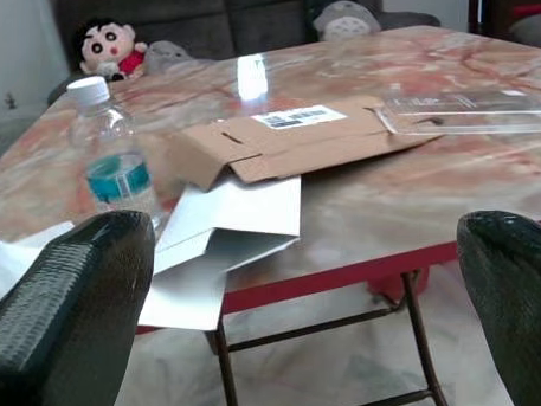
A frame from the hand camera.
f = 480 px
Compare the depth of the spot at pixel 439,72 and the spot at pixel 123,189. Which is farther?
The spot at pixel 439,72.

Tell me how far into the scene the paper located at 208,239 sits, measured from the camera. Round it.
0.35 metres.

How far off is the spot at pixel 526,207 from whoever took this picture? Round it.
0.38 metres.

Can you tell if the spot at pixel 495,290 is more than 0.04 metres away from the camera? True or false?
True.

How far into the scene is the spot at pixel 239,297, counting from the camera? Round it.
0.34 metres.

